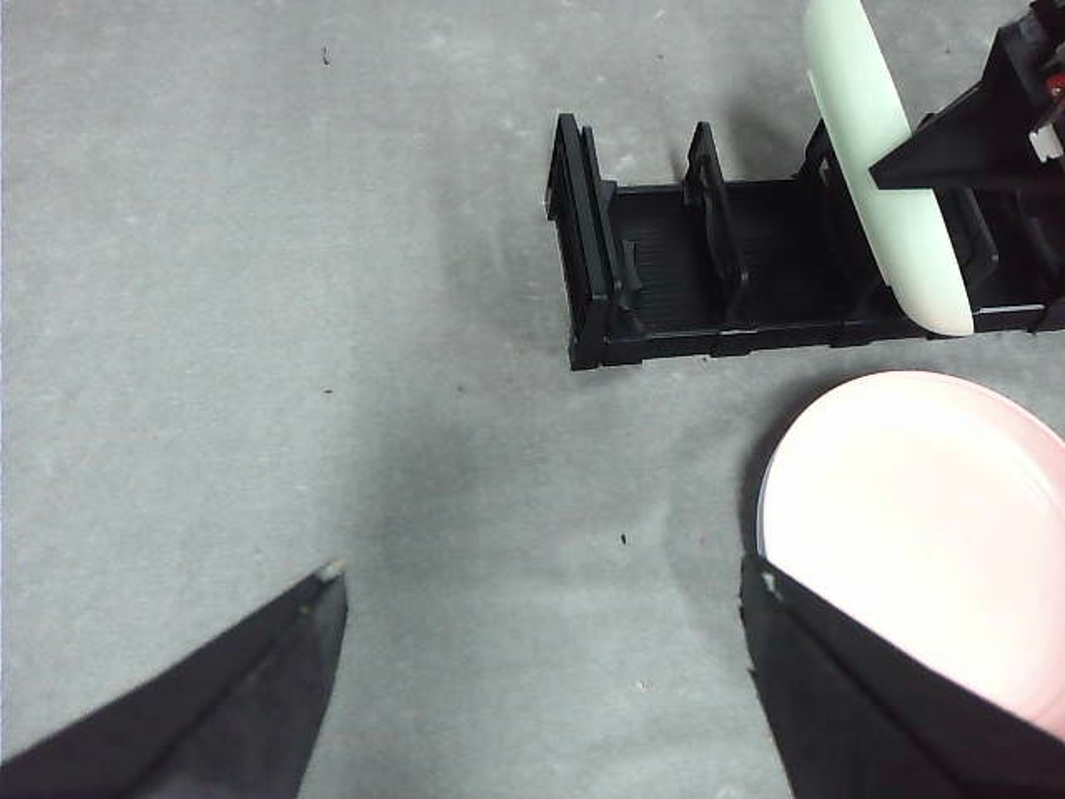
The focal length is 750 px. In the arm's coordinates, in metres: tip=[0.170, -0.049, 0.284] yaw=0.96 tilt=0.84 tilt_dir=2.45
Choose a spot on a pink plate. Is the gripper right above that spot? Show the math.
Pink plate: pixel (911, 508)
Spot straight below the gripper: (502, 721)
Offset right in the picture ≈ 0.223 m
Offset up in the picture ≈ 0.109 m
Picture right, in the arm's axes = (cos(yaw), sin(yaw)) = (cos(0.96), sin(0.96)) = (0.574, 0.819)
Picture up, in the arm's axes = (-sin(yaw), cos(yaw)) = (-0.819, 0.574)
Move = offset right × picture right + offset up × picture up = 0.223 × (0.574, 0.819) + 0.109 × (-0.819, 0.574) = (0.039, 0.245) m
Goal = tip + move = (0.170, -0.049) + (0.039, 0.245) = (0.209, 0.196) m
Length of the move = √(0.039² + 0.245²) = 0.248 m
Lined up (within 0.02 m)? 0.248 ≥ 0.02, so no
